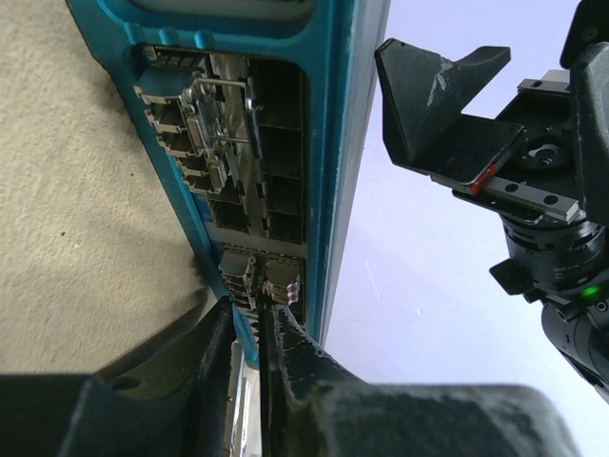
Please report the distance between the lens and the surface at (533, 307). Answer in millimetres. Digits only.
601
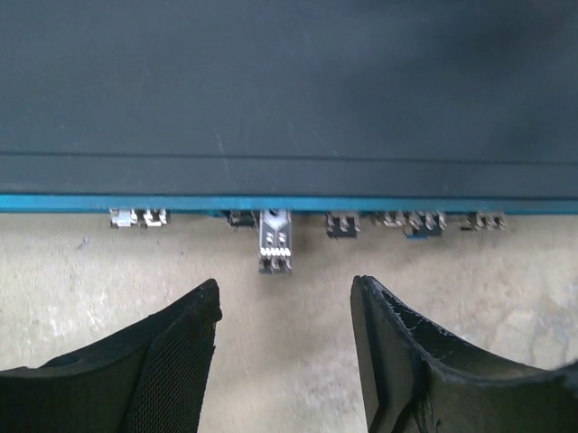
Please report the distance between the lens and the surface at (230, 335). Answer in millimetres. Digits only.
192
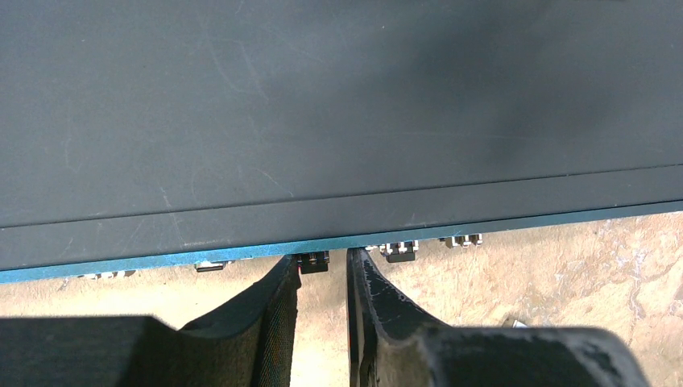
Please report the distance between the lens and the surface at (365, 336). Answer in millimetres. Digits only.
88
